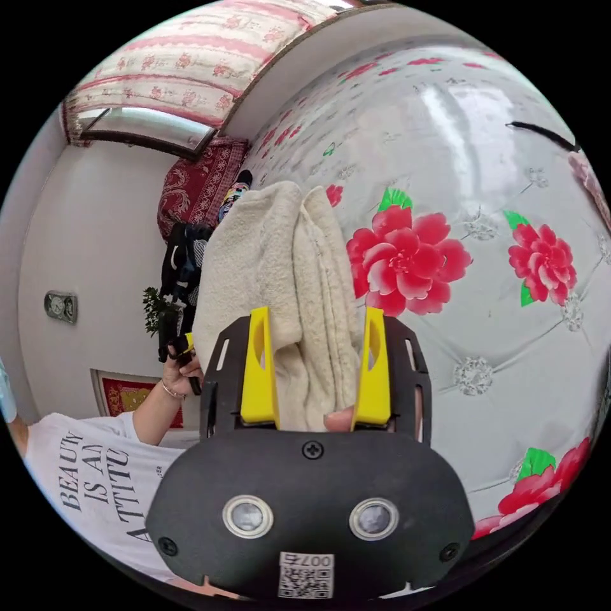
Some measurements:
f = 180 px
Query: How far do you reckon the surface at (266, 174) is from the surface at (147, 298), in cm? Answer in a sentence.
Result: The straight-line distance between the surface at (266, 174) and the surface at (147, 298) is 149.3 cm.
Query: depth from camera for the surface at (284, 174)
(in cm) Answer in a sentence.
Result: The surface at (284, 174) sits 49.2 cm from the camera.
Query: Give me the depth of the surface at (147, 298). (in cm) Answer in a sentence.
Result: The distance between the camera and the surface at (147, 298) comes out to 124.7 cm.
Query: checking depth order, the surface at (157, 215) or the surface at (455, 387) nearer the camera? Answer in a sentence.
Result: In this photo, of the surface at (157, 215) and the surface at (455, 387), the one closer to the camera is the surface at (455, 387).
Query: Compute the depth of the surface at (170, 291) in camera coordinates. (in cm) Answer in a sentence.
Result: From where the picture was taken, the surface at (170, 291) is about 89.4 cm away.
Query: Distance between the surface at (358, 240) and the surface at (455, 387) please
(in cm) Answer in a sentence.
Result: The distance from the surface at (358, 240) to the surface at (455, 387) is 21.5 cm.
